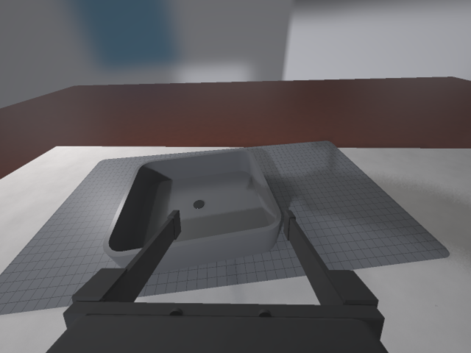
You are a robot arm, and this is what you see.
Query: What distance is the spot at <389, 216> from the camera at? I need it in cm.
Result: 29.5 cm
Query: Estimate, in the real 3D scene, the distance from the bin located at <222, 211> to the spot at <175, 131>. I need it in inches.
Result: 82.9 in
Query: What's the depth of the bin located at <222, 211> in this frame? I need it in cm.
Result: 31.2 cm
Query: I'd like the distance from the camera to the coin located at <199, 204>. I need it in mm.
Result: 323 mm
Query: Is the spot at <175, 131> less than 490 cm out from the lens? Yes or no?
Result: yes
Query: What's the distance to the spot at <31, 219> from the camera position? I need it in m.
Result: 0.319 m
